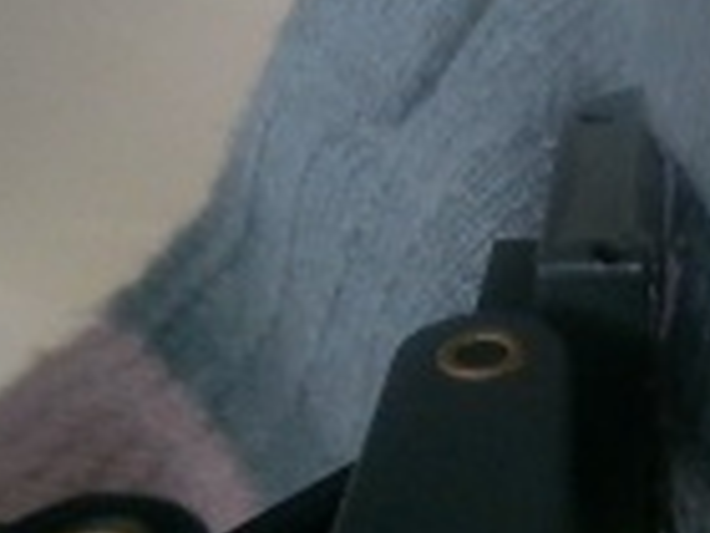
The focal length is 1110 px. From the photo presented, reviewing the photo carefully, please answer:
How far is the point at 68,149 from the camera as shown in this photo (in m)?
0.233

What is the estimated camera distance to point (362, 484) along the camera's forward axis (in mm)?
64

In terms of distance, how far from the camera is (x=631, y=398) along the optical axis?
0.078 m

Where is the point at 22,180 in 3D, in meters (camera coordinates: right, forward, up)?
(-0.061, 0.233, 0.017)

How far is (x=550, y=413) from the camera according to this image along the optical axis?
67mm

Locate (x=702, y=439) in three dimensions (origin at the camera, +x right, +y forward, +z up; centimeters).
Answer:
(2.8, 8.8, -1.4)

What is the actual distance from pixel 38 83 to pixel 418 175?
105mm

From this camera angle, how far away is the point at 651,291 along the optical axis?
7.6 centimetres

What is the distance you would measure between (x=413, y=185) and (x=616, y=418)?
6.5cm

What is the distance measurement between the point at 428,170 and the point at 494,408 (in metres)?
0.072

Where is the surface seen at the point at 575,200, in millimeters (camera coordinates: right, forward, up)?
(17, 84, 5)

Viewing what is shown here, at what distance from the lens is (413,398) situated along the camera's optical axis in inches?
2.77

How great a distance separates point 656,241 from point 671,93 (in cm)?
2.0

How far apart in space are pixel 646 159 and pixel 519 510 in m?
0.041

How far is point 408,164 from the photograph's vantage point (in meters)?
0.143

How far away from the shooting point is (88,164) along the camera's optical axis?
23.9cm

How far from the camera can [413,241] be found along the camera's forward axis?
0.440 ft
